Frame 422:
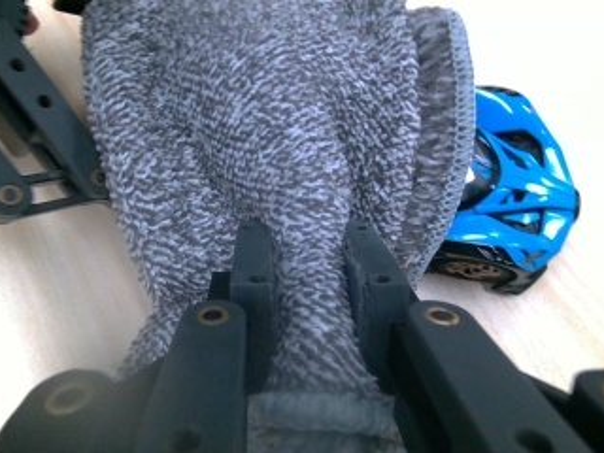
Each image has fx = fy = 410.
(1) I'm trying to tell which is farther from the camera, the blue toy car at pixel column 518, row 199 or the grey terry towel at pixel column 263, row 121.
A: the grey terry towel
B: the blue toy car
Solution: B
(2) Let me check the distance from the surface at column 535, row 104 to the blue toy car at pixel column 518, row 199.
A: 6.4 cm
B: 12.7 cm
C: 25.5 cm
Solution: A
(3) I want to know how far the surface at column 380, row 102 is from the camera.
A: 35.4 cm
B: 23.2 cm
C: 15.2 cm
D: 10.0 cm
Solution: D
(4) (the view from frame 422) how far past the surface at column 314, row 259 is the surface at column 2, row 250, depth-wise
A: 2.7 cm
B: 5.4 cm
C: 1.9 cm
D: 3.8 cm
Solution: B
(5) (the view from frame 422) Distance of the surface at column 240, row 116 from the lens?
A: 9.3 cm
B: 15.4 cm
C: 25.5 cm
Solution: A
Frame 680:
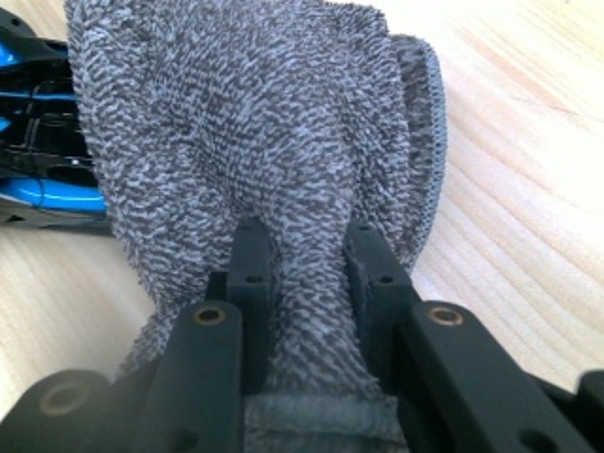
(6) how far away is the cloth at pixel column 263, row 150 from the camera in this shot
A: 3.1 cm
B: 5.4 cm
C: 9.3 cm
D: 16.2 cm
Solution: C
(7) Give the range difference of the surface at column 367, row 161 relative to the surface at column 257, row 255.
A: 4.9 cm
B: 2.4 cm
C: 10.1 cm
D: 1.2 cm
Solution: B
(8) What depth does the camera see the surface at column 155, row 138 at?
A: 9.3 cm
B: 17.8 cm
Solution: A
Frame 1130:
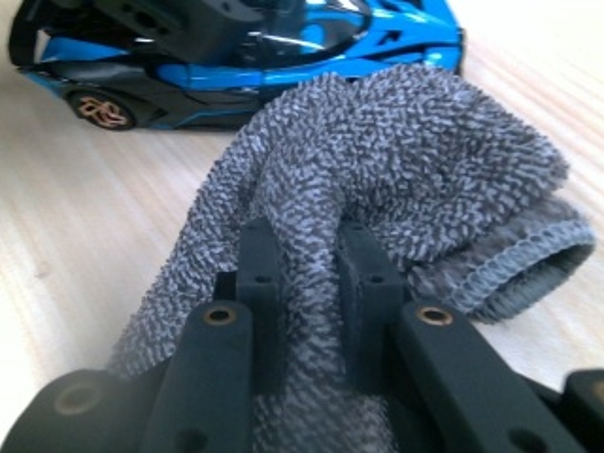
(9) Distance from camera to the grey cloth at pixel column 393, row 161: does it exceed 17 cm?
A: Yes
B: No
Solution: B
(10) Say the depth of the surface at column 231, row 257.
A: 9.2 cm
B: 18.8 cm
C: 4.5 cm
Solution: A
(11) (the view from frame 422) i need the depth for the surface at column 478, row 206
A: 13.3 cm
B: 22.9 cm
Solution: A
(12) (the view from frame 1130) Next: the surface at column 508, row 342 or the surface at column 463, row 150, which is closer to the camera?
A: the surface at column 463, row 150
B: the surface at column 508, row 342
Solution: A
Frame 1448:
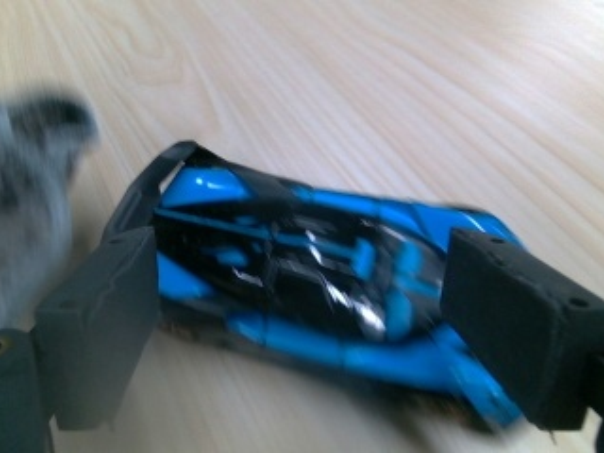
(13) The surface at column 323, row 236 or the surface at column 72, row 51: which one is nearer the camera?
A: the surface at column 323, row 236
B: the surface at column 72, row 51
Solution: A
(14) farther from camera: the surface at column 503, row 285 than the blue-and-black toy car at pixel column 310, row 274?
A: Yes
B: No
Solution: B
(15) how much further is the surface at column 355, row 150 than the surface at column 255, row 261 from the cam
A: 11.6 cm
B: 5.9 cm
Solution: B
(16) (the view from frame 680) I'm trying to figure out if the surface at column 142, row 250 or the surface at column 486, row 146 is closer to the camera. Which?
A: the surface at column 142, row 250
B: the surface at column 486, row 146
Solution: A
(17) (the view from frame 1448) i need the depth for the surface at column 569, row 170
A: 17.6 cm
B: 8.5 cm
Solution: A
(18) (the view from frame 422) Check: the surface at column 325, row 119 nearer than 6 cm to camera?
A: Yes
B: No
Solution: B
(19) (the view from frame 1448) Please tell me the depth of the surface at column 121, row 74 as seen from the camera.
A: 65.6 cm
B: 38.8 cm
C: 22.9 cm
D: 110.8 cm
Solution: C
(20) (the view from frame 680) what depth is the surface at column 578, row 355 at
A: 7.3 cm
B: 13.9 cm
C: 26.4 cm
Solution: B
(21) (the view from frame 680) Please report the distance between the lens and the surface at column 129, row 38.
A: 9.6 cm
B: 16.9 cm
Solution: A
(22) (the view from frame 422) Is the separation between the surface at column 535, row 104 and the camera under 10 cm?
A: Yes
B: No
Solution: B
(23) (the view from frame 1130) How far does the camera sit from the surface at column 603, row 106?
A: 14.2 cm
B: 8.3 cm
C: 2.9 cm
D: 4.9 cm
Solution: A
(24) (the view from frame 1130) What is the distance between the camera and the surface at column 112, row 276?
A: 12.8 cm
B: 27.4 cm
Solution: A
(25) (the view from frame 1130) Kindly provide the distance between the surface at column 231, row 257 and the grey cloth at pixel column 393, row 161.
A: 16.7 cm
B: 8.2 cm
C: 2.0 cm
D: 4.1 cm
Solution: D
